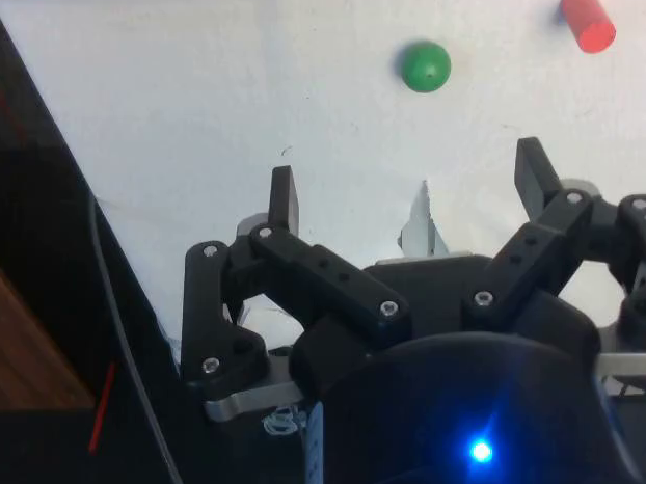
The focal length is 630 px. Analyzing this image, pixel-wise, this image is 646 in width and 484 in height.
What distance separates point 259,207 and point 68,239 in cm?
86.2

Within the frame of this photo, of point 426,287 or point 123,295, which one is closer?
point 426,287

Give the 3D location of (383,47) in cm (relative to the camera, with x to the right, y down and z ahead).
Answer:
(5.5, -17.6, 57.6)

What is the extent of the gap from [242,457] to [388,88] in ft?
2.594

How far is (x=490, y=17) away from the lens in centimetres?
55.4

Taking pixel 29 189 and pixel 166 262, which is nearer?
pixel 166 262

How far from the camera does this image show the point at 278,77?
23.64 inches

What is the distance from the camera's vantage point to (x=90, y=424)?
1237 mm

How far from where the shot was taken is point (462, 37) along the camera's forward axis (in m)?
0.569

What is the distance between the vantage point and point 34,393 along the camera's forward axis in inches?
47.90

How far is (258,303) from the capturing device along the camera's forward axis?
2.842 feet

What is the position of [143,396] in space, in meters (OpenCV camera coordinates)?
(-0.247, 0.213, 0.876)

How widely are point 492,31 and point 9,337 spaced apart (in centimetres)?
93.2

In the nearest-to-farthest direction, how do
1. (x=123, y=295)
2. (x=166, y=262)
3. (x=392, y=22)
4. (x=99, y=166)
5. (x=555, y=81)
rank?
(x=392, y=22), (x=555, y=81), (x=99, y=166), (x=166, y=262), (x=123, y=295)

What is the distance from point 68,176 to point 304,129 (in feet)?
3.352

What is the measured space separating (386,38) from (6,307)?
0.783 m

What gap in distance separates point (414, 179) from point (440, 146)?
50 millimetres

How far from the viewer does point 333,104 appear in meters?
0.622

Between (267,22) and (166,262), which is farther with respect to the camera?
(166,262)

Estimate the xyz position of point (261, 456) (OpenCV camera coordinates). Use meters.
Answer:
(-0.112, 0.389, 1.145)

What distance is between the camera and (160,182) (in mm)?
702

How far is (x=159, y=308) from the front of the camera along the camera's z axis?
88.3 cm

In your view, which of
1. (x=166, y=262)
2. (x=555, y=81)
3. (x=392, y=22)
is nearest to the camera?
(x=392, y=22)
